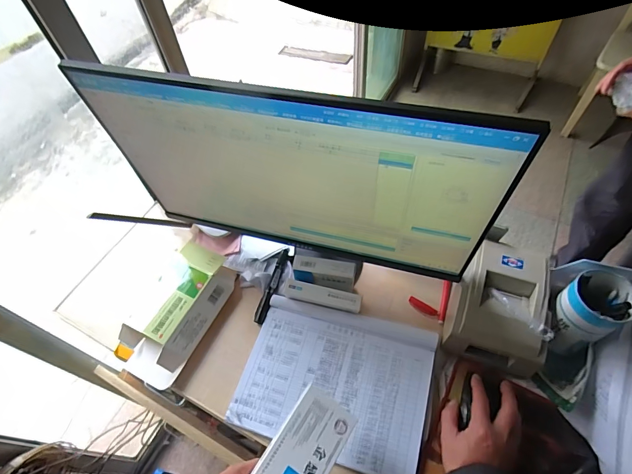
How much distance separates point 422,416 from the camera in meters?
0.540

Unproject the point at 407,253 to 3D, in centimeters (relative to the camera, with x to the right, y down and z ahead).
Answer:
(14.0, 2.5, 56.8)

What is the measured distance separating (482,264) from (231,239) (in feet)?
1.532

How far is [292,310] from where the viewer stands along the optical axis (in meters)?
0.650

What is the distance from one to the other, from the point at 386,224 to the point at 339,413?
0.838ft

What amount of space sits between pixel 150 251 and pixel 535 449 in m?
0.760

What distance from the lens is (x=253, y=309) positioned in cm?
66.2

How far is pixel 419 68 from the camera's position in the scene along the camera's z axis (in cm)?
232.7

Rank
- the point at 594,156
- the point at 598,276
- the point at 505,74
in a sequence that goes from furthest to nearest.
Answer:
the point at 505,74 → the point at 594,156 → the point at 598,276

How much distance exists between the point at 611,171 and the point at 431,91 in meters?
1.541

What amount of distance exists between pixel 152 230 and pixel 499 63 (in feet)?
7.538

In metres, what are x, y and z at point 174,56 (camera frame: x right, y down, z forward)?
(-0.309, -0.393, 0.802)

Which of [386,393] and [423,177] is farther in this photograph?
[386,393]

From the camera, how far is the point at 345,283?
0.633m

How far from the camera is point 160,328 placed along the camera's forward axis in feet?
1.976

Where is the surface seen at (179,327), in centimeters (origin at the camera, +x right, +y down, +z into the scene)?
(-22.6, 14.9, 60.8)

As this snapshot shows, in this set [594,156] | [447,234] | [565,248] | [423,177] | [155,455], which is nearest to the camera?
[423,177]

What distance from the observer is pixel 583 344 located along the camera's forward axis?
0.549 meters

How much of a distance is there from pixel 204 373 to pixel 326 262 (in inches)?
10.73

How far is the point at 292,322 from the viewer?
0.637m

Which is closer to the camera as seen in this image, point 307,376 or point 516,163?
point 516,163

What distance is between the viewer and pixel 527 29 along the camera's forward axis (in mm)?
2050

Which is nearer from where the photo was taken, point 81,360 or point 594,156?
point 81,360
